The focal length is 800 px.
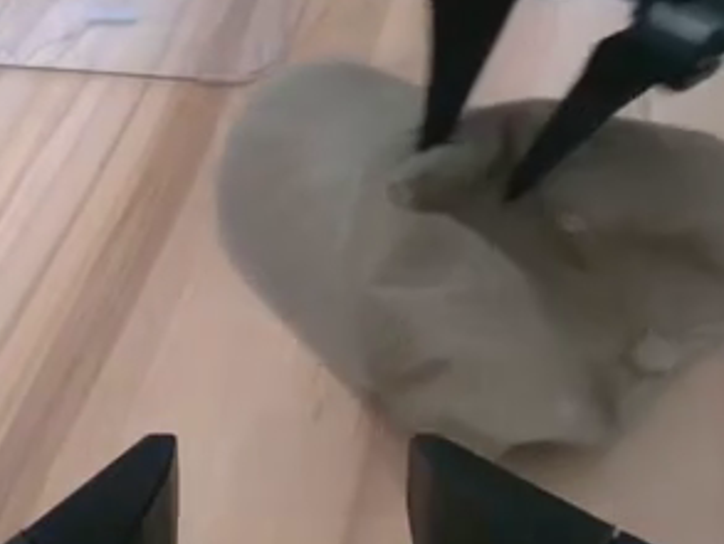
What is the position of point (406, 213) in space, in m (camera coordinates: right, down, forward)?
(0.015, -0.020, 0.298)

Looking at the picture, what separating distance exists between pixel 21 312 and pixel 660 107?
0.322m

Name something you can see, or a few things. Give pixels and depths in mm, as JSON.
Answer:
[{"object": "tan hat", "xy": [539, 307], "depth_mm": 304}]

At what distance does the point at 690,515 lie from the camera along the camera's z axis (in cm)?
28.8

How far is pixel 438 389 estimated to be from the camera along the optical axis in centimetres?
28.9

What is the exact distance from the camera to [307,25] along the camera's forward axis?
473mm

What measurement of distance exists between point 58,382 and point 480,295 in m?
0.172

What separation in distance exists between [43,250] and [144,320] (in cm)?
7.0

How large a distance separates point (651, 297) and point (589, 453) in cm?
6.4

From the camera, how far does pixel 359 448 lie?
11.85 inches

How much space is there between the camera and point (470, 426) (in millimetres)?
288

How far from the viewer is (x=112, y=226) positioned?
37.3 centimetres

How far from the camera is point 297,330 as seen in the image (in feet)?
1.080

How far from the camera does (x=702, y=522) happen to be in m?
0.286

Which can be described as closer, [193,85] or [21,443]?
[21,443]

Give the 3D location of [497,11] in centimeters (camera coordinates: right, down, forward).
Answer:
(4.5, -9.1, 30.0)

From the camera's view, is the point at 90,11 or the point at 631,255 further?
the point at 90,11

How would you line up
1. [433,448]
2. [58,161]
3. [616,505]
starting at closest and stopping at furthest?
[433,448]
[616,505]
[58,161]
